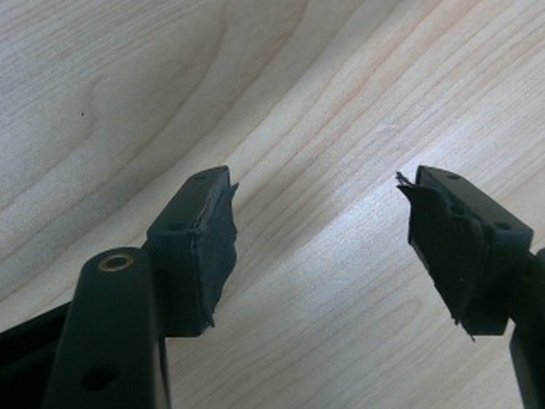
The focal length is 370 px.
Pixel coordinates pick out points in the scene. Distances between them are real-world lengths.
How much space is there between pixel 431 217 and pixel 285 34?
0.08 metres

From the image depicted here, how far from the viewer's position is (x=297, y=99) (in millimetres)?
132

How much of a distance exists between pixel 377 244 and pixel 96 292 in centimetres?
10.1

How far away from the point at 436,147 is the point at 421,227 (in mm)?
54

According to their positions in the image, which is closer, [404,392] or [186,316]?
[186,316]

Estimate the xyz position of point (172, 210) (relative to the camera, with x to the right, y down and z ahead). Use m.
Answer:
(-0.022, 0.001, 0.085)

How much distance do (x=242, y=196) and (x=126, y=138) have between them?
42 millimetres

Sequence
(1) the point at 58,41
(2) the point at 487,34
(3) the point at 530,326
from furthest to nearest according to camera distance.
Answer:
1. (2) the point at 487,34
2. (1) the point at 58,41
3. (3) the point at 530,326

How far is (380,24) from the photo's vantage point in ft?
0.44

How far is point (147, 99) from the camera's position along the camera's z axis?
12.5cm

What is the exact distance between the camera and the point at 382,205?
139mm

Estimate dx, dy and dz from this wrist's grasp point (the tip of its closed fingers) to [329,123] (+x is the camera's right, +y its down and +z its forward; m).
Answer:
(0.009, -0.025, 0.027)

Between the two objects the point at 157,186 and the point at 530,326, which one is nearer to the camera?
the point at 530,326

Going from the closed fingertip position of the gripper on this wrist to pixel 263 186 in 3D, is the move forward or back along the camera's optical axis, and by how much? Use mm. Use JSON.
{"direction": "forward", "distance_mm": 25}

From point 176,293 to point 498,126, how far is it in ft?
0.46

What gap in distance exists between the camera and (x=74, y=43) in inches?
4.78

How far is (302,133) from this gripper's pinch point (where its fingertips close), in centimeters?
3.3

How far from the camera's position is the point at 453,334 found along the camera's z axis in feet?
0.48

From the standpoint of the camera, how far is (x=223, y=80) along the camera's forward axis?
0.13m

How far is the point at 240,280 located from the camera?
133 mm

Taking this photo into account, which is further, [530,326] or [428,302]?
[428,302]

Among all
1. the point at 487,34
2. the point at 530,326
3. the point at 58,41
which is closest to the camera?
the point at 530,326

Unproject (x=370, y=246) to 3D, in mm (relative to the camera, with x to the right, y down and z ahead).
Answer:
(38, 16, 139)

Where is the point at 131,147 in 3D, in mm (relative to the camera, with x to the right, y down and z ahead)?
(-46, -19, 126)

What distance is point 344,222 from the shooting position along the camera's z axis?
137 millimetres

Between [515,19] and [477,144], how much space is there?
53mm

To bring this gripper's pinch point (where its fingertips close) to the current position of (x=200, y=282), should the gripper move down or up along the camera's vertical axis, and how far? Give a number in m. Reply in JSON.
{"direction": "down", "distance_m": 0.021}
